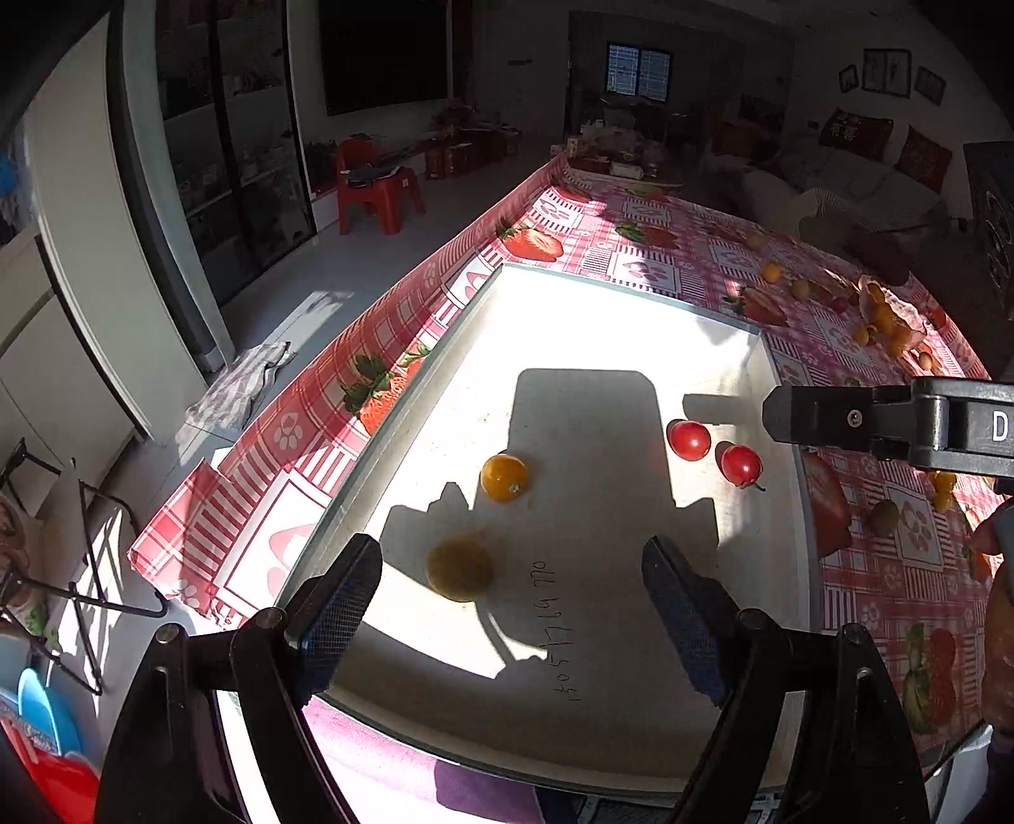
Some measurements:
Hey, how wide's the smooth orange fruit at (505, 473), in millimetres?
I'd say 22 millimetres.

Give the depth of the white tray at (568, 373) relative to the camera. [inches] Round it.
Estimated at 10 inches.

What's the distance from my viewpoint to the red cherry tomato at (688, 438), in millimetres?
Its depth is about 191 millimetres.

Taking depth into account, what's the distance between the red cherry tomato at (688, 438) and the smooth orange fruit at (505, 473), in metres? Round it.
roughly 0.10 metres

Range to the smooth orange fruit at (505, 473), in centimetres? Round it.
Close to 17 centimetres.

